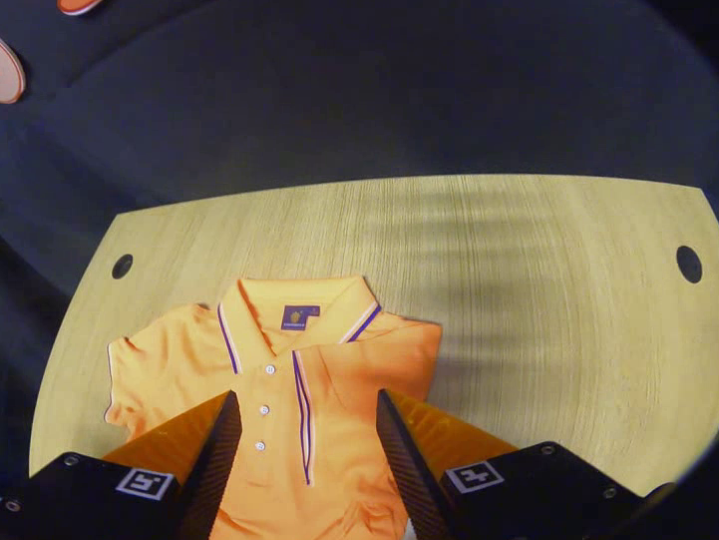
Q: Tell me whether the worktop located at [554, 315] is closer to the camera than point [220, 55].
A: no
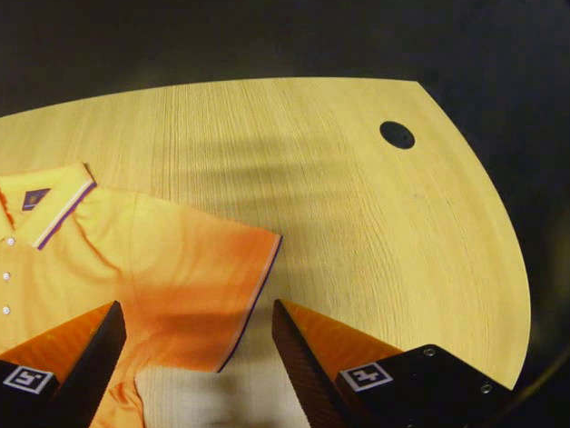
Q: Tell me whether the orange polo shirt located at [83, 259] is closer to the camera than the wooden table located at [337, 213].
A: yes
